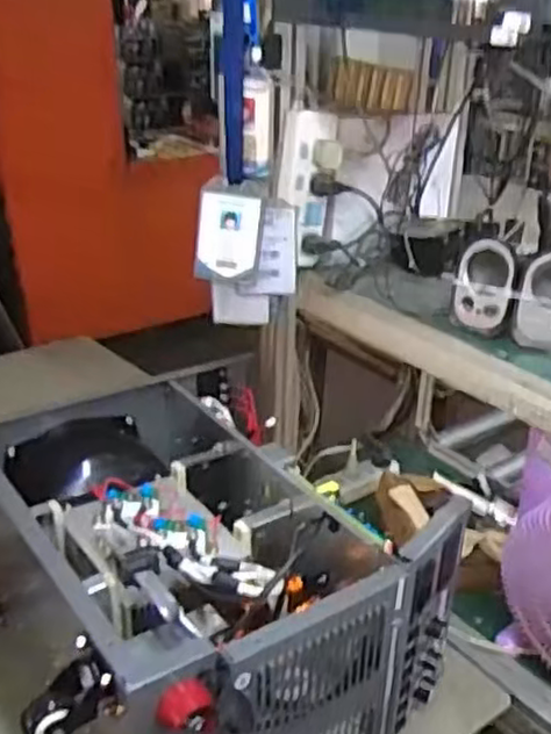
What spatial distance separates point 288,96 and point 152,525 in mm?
585

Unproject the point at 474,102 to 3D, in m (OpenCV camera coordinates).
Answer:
(0.322, -0.419, 1.275)

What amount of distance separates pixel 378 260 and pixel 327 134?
19.5 cm

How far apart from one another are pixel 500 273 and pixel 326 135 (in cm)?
31.5

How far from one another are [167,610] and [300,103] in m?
0.689

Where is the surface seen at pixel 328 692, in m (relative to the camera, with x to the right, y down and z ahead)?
(0.052, 0.319, 0.732)

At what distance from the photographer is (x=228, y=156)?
933 mm

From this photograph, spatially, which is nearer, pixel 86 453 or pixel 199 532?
pixel 199 532

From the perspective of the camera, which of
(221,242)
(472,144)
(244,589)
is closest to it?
(244,589)

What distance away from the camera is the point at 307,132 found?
3.515 ft

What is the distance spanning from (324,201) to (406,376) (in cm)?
47.6

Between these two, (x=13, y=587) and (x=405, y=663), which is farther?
(x=13, y=587)

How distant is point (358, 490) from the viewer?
1273 millimetres

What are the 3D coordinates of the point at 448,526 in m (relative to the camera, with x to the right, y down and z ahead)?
(0.187, 0.174, 0.817)

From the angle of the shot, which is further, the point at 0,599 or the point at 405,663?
the point at 0,599

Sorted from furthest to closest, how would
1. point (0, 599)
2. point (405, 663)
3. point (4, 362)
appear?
1. point (4, 362)
2. point (0, 599)
3. point (405, 663)

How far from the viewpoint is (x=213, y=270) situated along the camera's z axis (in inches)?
38.11

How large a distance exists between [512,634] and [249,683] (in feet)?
1.635

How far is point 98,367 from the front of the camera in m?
1.795

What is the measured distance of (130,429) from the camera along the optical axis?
1.125m

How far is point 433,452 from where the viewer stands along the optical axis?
151.7 centimetres

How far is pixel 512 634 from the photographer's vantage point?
100.7 cm

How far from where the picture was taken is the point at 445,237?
1133 millimetres
